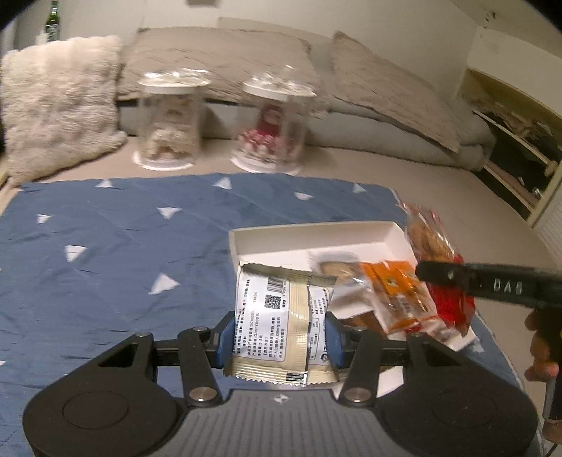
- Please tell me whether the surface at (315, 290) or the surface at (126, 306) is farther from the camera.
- The surface at (126, 306).
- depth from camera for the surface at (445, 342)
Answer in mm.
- 341 millimeters.
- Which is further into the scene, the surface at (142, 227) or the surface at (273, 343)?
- The surface at (142, 227).
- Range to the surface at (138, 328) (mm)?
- 293 millimeters.
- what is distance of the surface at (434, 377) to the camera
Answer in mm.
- 61 millimeters.
